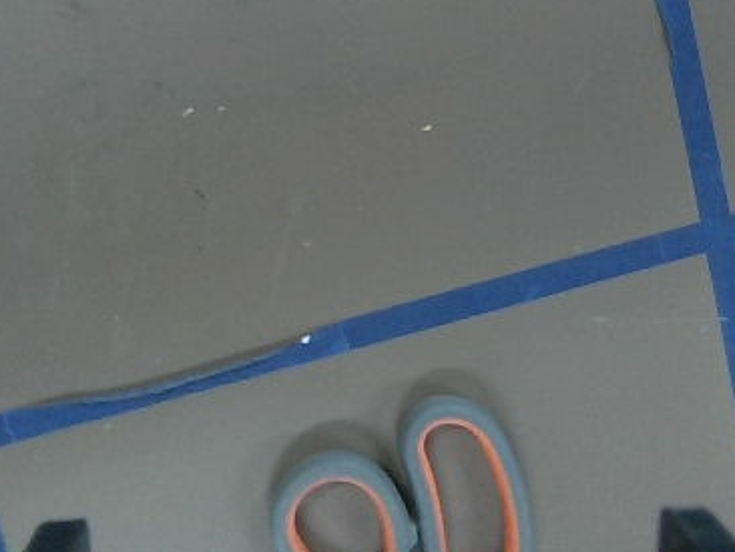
[request] Work out whether point (x=199, y=288) or point (x=719, y=530) is the more distant one.
[reply] Out of point (x=199, y=288) and point (x=719, y=530), the one further from the camera is point (x=199, y=288).
[request] is the camera less than 20 centimeters away from point (x=434, y=77)
Yes or no?
[reply] No
[request] What's the depth to point (x=217, y=528) in cm?
[reply] The distance between the lens and point (x=217, y=528) is 28.8 centimeters.
[request] How far back from the lens is point (x=207, y=546) in cm?
[reply] The camera is separated from point (x=207, y=546) by 28.9 centimeters.
[request] Distance, point (x=300, y=502) to point (x=207, y=546) in cm?
[reply] Measured point to point, point (x=300, y=502) and point (x=207, y=546) are 3.1 centimeters apart.
